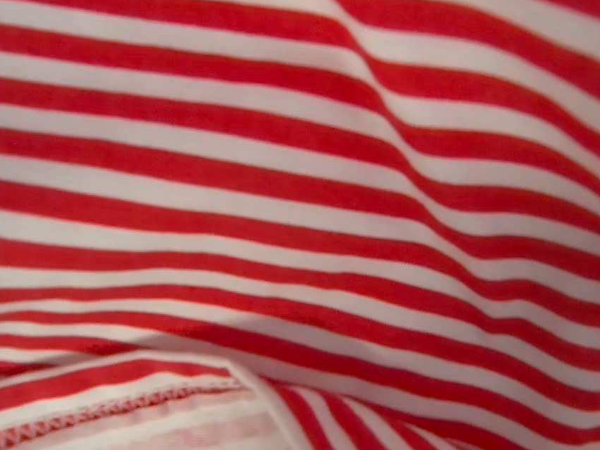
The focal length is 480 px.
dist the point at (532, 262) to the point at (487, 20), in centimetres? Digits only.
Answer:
5.1
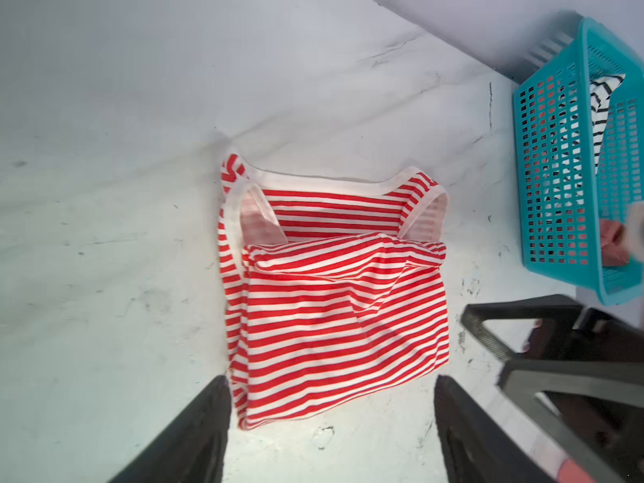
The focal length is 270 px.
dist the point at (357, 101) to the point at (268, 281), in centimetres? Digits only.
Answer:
20.4
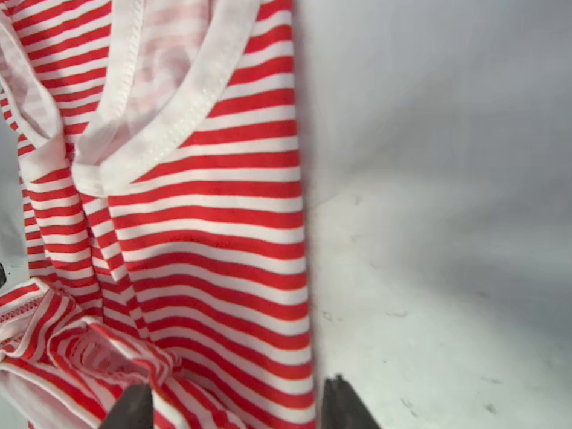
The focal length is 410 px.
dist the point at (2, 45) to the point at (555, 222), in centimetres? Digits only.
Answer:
28.7
